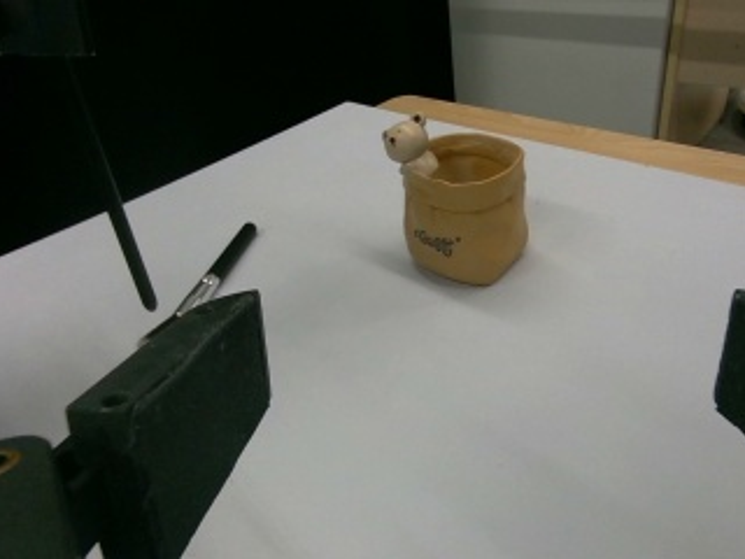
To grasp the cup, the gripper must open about 7.5 cm.
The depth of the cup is 29.8 cm.
